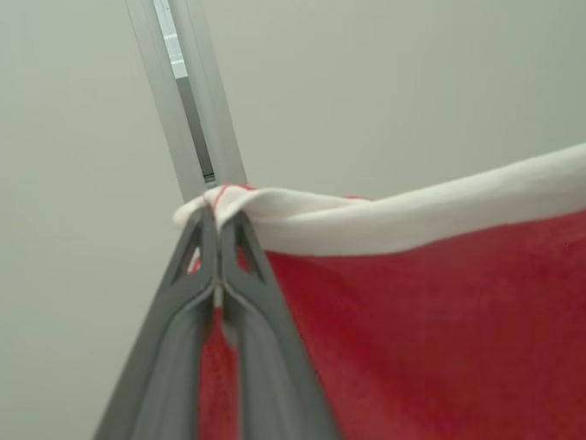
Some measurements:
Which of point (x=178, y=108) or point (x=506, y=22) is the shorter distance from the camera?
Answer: point (x=178, y=108)
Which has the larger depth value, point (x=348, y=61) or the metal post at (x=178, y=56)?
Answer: point (x=348, y=61)
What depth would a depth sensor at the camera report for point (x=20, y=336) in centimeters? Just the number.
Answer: 41.1
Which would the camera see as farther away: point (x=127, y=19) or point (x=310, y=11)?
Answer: point (x=310, y=11)
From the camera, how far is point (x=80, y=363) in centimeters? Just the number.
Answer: 44.3
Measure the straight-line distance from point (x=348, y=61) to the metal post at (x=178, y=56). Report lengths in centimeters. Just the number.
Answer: 22.6
